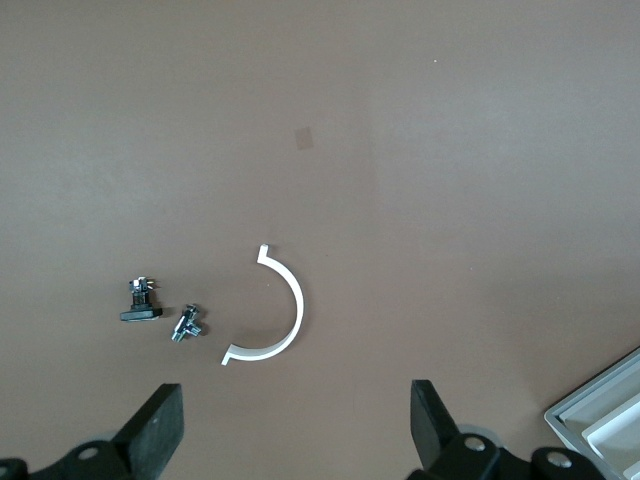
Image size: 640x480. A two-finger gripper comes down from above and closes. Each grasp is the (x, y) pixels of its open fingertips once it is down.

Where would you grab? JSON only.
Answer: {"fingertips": [[117, 310], [170, 306]]}

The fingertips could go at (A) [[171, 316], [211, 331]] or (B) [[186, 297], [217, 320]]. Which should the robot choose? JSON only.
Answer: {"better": "A", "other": "slips"}

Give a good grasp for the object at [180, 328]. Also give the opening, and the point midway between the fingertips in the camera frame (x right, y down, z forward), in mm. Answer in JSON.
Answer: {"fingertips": [[175, 316], [208, 330]], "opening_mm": 55, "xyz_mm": [-203, 123, 597]}

